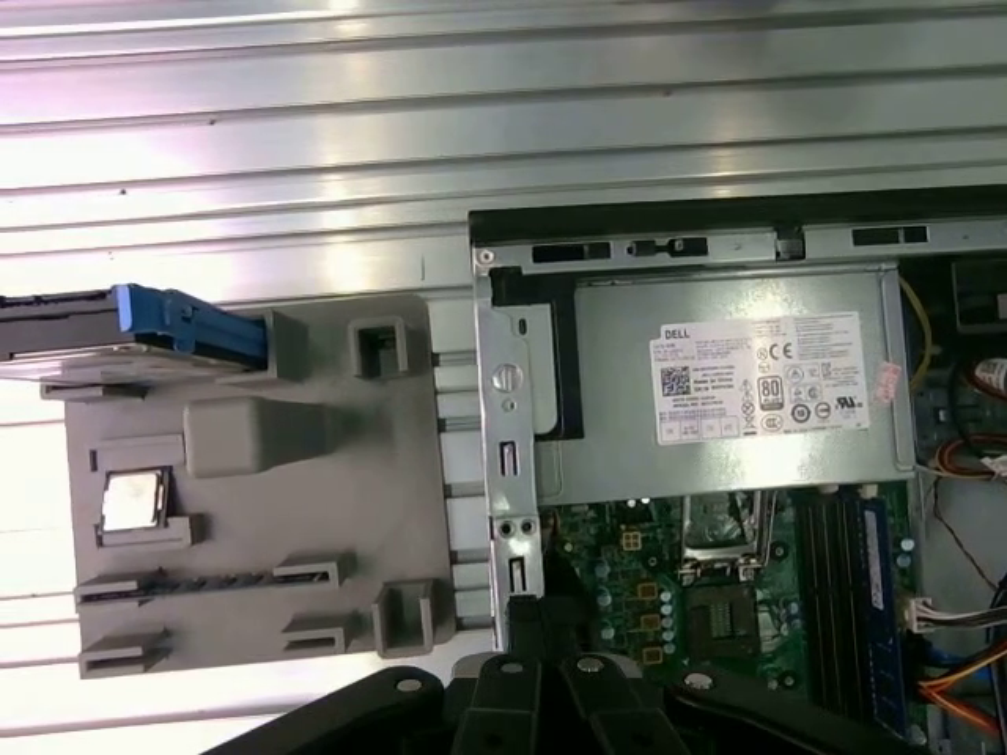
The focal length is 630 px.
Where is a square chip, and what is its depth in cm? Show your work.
Pixel: (721, 617)
Opposite edges: (720, 587), (724, 658)
Size in the image = √((724 − 720)² + (658 − 587)²) = 71 px
Real size ≈ 4.1 cm
Depth = focal length × real size ÷ size in the image = 630 × 4.1 ÷ 71 = 36.4 cm
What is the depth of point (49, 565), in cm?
37.0
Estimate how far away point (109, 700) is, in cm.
36.7
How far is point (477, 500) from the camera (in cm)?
37.6
